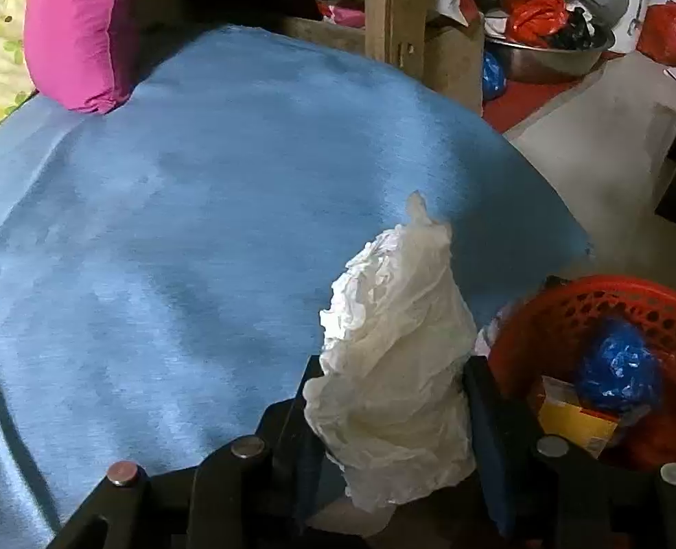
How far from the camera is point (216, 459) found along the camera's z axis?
0.253 feet

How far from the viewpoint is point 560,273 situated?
0.285 metres

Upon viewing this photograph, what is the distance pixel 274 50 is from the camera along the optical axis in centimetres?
45.9

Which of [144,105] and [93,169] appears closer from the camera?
[93,169]

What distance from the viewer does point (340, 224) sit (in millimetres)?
271

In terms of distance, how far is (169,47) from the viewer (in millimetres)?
537

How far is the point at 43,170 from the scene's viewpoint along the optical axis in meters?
0.360

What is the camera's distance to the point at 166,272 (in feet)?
0.840

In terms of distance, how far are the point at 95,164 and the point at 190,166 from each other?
12.7cm

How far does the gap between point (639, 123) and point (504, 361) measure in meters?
1.177

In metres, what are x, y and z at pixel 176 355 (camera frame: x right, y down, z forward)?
(-0.092, 0.045, 0.222)

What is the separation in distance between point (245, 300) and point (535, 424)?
18.8 centimetres

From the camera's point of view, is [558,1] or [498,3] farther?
[498,3]

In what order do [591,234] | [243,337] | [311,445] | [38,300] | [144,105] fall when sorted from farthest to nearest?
1. [591,234]
2. [144,105]
3. [38,300]
4. [243,337]
5. [311,445]

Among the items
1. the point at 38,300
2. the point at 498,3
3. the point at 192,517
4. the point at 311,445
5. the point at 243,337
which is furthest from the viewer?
the point at 498,3

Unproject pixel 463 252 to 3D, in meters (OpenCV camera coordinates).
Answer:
(0.080, -0.014, 0.261)

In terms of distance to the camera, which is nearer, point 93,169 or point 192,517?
point 192,517

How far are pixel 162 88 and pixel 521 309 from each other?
0.453m

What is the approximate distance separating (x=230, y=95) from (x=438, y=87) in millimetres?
566

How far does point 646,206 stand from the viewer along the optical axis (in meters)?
0.774

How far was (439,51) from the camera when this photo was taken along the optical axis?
0.741 m

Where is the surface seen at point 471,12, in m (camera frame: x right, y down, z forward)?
(0.258, -0.539, 0.709)

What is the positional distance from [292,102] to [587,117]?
3.411 feet
